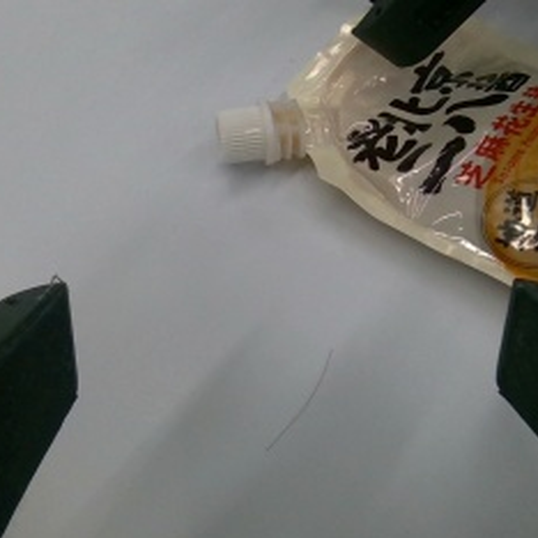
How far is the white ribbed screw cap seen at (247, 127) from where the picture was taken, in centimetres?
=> That's 15.8 centimetres.
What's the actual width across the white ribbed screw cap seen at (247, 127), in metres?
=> About 0.018 metres across.
